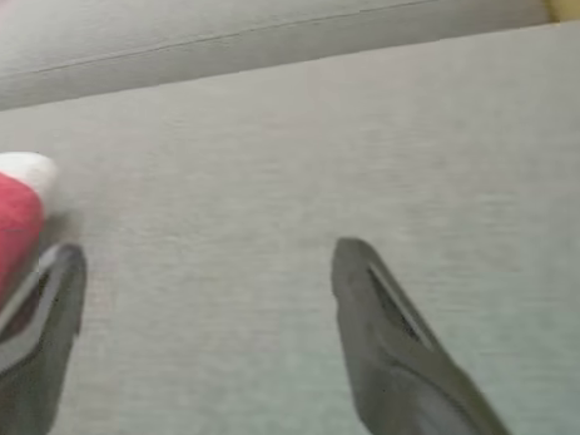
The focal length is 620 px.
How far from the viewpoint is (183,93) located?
13.60 inches

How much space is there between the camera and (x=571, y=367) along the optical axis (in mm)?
165

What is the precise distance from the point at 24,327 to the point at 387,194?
162 mm

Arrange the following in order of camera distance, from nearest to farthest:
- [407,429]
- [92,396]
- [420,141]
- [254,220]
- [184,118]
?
[407,429] < [92,396] < [254,220] < [420,141] < [184,118]

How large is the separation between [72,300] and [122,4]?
53.5 centimetres

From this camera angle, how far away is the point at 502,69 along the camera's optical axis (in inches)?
11.69

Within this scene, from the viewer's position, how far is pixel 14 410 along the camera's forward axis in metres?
0.073

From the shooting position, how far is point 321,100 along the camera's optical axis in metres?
0.301

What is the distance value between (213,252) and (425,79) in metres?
0.146

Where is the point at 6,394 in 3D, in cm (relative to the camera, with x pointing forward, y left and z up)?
(7.2, 3.5, -2.2)

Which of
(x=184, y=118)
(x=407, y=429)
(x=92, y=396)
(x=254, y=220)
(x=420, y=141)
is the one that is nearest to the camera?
(x=407, y=429)

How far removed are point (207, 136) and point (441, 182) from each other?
114mm

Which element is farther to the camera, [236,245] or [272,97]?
[272,97]

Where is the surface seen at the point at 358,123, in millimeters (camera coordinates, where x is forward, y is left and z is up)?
(274, -29, 41)

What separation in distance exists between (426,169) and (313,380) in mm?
101

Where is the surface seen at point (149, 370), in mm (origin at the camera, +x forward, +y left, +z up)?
(181, 42, -46)

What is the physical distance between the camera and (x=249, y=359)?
0.587 feet

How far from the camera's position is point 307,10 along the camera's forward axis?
20.35 inches

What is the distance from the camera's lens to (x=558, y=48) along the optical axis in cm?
30.9

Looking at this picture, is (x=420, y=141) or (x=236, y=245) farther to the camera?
(x=420, y=141)

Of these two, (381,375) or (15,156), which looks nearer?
(381,375)

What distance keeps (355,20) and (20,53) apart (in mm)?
309

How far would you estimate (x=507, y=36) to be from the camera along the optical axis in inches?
13.01
